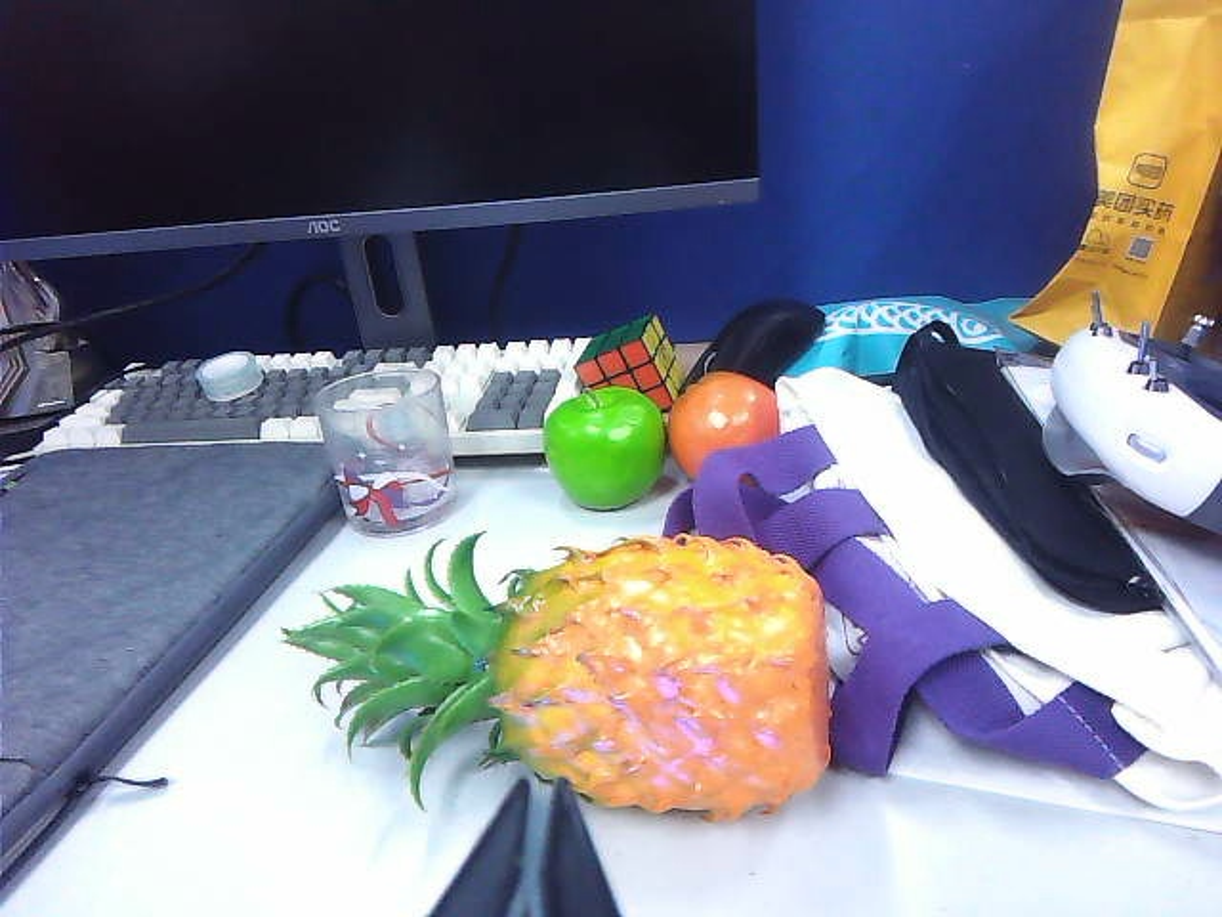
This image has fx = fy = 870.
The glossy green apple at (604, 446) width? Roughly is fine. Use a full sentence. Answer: A gripper closing on the glossy green apple at (604, 446) needs an opening of about 8 cm.
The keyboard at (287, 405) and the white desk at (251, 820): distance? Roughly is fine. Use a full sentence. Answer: A string stretched from the keyboard at (287, 405) to the white desk at (251, 820) would measure 40 cm.
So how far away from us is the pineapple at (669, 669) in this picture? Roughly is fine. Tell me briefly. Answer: The depth at the pineapple at (669, 669) is 30 cm.
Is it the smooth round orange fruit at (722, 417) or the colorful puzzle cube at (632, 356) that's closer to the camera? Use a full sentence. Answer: Out of the smooth round orange fruit at (722, 417) and the colorful puzzle cube at (632, 356), closest to the camera is the smooth round orange fruit.
